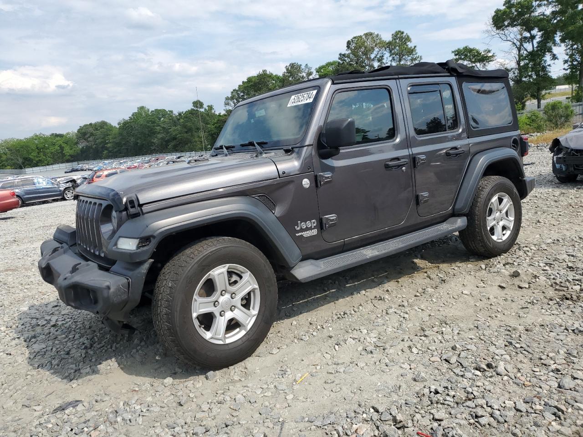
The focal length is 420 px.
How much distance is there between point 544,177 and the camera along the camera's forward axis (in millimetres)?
10836

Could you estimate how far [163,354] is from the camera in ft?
11.4

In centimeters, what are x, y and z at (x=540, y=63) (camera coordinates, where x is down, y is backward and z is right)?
(-1606, -4328, 2570)

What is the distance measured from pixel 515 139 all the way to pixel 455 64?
4.28 feet

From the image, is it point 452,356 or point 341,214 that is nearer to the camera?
point 452,356

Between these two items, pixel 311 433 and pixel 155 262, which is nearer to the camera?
pixel 311 433

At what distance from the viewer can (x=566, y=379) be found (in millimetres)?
2594

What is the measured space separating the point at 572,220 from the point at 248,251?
219 inches

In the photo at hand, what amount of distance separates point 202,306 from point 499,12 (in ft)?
168

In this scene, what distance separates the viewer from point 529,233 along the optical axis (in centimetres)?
587

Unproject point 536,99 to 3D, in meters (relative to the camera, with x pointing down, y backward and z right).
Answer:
(-13.04, -45.72, 26.75)

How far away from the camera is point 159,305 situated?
9.41 ft

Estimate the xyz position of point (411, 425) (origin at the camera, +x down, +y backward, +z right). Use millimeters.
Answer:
(1162, -2354, 676)

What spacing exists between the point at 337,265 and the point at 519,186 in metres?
3.17

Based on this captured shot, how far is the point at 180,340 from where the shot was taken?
2.87 meters

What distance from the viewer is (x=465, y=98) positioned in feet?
15.7

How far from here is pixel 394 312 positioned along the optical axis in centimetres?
387

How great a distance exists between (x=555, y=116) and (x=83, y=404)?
99.4 ft

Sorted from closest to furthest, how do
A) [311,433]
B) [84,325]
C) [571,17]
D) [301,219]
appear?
[311,433]
[301,219]
[84,325]
[571,17]

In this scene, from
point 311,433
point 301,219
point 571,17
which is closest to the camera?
point 311,433

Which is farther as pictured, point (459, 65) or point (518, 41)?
point (518, 41)

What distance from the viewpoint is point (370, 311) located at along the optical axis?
155 inches

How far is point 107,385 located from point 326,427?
1727mm
